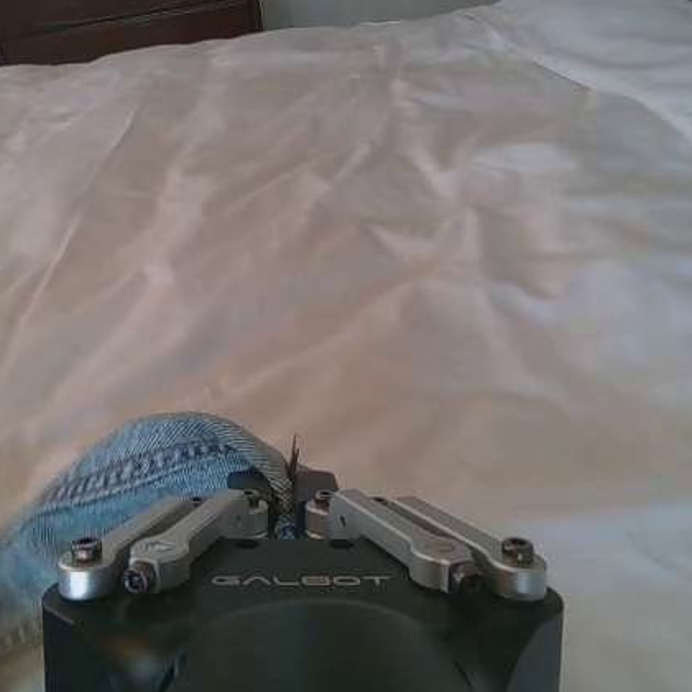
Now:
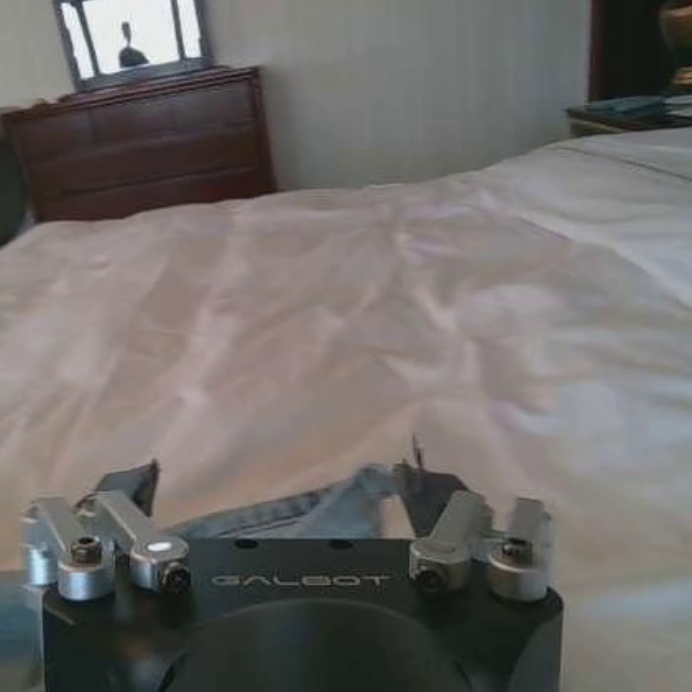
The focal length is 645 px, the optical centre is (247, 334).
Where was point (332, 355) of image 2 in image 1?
[315, 226]
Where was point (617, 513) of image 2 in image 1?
[625, 415]
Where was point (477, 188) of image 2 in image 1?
[485, 26]
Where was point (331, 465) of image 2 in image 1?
[309, 355]
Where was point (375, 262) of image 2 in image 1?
[367, 114]
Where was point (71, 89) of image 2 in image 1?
out of view
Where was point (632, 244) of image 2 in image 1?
[661, 95]
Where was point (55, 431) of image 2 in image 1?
[5, 314]
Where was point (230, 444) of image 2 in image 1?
[198, 330]
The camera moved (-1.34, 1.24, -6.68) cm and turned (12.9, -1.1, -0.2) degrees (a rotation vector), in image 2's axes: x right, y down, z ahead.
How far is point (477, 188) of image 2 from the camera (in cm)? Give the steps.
Same point in image 1: (485, 26)
Lens distortion: small
Corrected for the turn = (485, 26) rotated by (-12.9, 1.1, 0.2) degrees = (481, 189)
Shift in x = 481 − 477 = 4 px, too small to triangulate
Depth ≈ 128.2 cm
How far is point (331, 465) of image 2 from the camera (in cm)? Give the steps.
Same point in image 1: (309, 355)
Lens distortion: small
Corrected for the turn = (309, 355) rotated by (-12.9, 1.1, 0.2) degrees = (324, 504)
Shift in y = 504 − 465 = 39 px
Pixels from centre = 504 − 334 = 170 px
Depth = (focal length × move down − pixels from centre × move ahead) ÷ shift = (645 × 1.24 − 170 × (-6.68)) ÷ 39 = (799.8 − (-1135.6)) ÷ 39 = 1935.4 ÷ 39 = 49.6 cm
